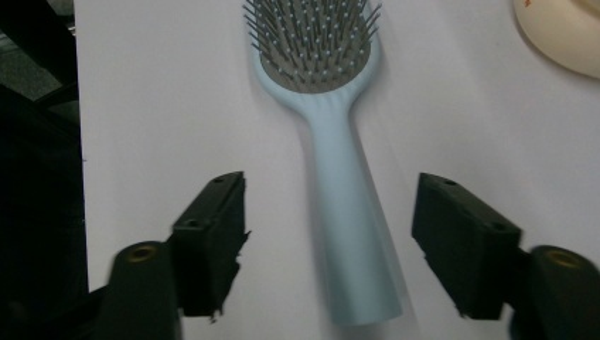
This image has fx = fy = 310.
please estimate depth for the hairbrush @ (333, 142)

Approximately 15.8 centimetres.

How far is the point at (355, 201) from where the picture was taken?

Approximately 14.5 centimetres.

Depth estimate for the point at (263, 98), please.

Approximately 18.5 centimetres.

